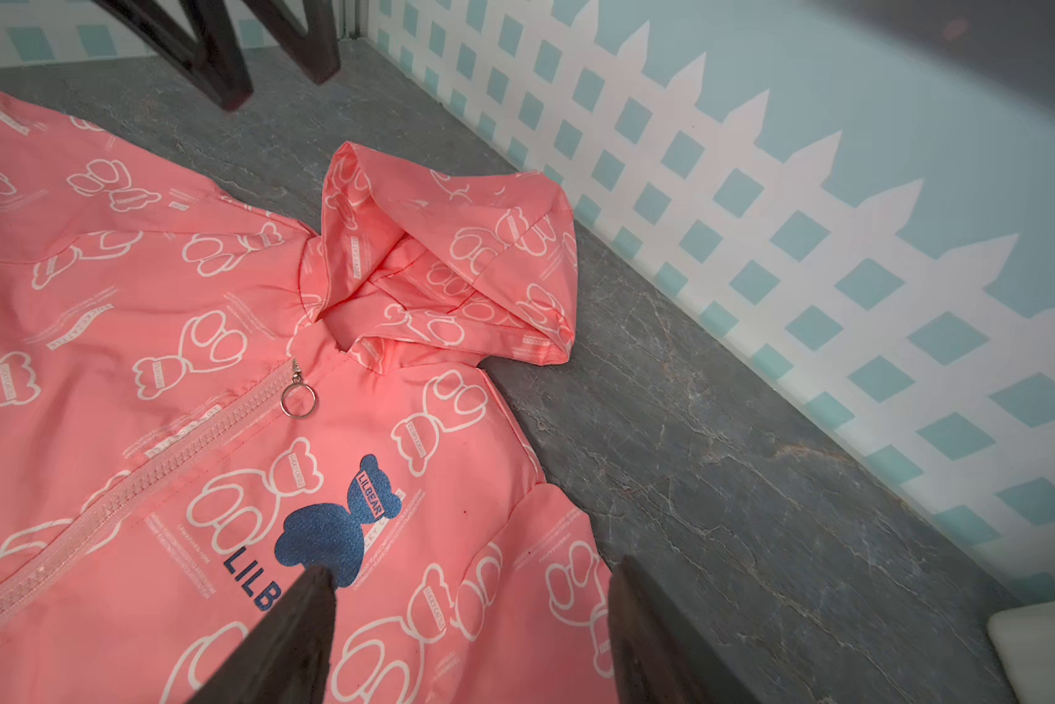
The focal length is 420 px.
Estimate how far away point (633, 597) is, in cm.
8.3
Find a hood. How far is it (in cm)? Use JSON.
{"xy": [440, 262], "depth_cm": 34.1}
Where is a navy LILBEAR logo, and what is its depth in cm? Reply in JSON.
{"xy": [320, 538], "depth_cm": 22.6}
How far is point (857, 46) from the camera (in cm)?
29.8
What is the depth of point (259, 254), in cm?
31.1
